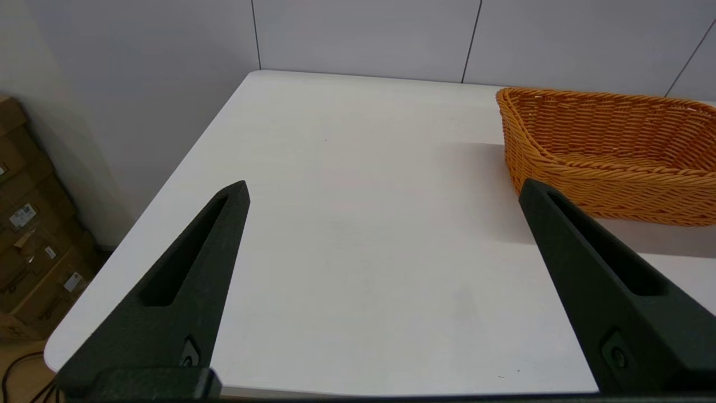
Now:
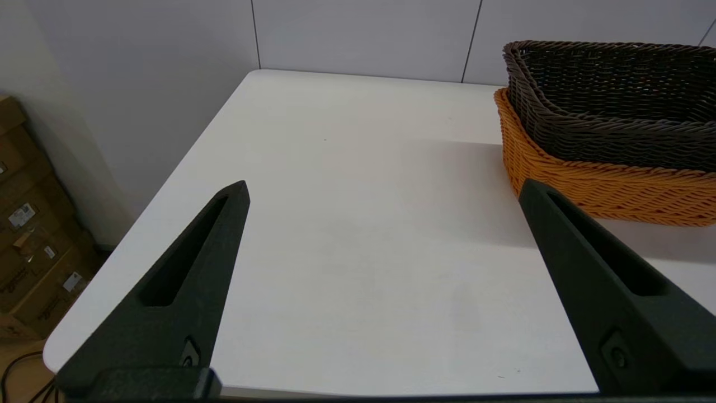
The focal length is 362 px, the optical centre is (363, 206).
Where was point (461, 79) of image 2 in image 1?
[461, 80]
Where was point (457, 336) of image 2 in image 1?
[459, 336]
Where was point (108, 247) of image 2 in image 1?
[109, 248]
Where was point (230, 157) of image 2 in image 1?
[230, 157]
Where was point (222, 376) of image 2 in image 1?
[222, 376]
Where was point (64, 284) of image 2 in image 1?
[64, 284]
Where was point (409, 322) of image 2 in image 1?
[410, 322]
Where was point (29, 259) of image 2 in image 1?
[30, 260]
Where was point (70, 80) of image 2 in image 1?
[71, 81]
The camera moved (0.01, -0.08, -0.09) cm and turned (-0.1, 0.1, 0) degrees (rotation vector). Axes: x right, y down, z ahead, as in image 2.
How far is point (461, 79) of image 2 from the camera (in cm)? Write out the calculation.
Same point in image 1: (461, 80)
Lens distortion: small
With the camera's turn undone = (461, 80) rotated by (0.1, -0.1, 0) degrees = (460, 79)
Parallax in x = 460 - 461 = -1 px, too small to triangulate
Estimated depth: about 70.4 cm
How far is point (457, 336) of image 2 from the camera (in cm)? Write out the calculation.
Same point in image 1: (459, 336)
Lens distortion: small
With the camera's turn undone = (459, 336) rotated by (0.1, -0.1, 0) degrees = (458, 335)
Parallax in x = 458 - 457 = 1 px, too small to triangulate
Estimated depth: about 30.1 cm
